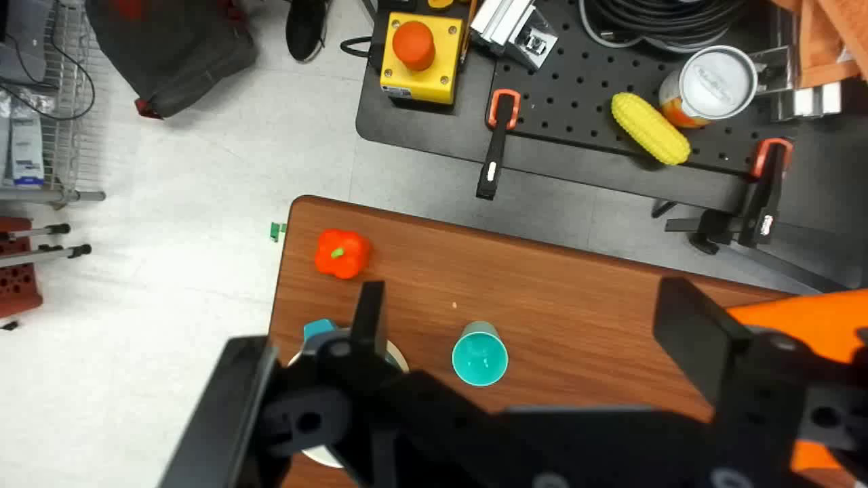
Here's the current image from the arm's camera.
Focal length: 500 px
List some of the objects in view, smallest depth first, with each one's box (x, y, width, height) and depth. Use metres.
1. orange plastic object: [728, 289, 140, 182], 0.444 m
2. teal cup: [452, 321, 56, 66], 0.456 m
3. tin can: [659, 45, 98, 83], 0.457 m
4. orange plastic object: [315, 229, 57, 50], 0.462 m
5. orange plastic object: [393, 21, 42, 50], 0.468 m
6. black orange clamp: [665, 138, 128, 116], 0.488 m
7. yellow corn toy: [612, 92, 79, 73], 0.490 m
8. orange plastic object: [751, 138, 42, 40], 0.490 m
9. black orange clamp: [476, 89, 45, 111], 0.524 m
10. gray backpack: [86, 0, 170, 119], 1.134 m
11. black shoe: [285, 0, 45, 62], 1.197 m

